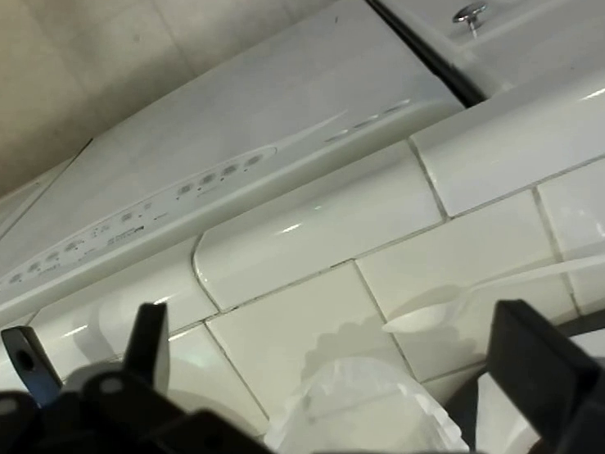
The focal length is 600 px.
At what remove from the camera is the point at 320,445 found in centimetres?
44.8

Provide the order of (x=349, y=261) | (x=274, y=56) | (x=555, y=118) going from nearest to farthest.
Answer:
(x=555, y=118), (x=349, y=261), (x=274, y=56)

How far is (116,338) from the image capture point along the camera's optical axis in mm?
413

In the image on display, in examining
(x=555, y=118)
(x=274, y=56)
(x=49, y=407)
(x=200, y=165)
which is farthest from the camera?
(x=274, y=56)

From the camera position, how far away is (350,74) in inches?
23.95

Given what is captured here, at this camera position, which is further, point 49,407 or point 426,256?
point 426,256

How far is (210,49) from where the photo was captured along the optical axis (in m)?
1.246

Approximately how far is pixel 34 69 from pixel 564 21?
1090 mm

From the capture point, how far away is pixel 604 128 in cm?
36.0

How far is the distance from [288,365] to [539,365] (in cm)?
29.7

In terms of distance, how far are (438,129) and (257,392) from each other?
0.221 m

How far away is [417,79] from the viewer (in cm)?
48.8

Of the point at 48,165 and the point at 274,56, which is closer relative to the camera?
the point at 274,56

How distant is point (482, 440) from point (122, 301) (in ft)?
0.843

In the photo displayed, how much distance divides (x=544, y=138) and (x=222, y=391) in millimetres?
269

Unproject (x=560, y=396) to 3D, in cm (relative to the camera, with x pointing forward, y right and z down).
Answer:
(13.6, 5.4, 3.6)

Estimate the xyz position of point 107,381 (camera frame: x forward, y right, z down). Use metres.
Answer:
(0.110, -0.037, 0.029)

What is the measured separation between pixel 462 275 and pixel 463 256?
0.045 ft

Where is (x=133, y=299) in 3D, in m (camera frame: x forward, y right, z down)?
(0.400, -0.116, 0.050)

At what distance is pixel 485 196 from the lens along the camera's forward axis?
375 mm

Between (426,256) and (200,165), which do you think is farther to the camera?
(200,165)

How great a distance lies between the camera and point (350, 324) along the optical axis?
0.411m

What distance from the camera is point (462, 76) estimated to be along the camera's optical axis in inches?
20.50
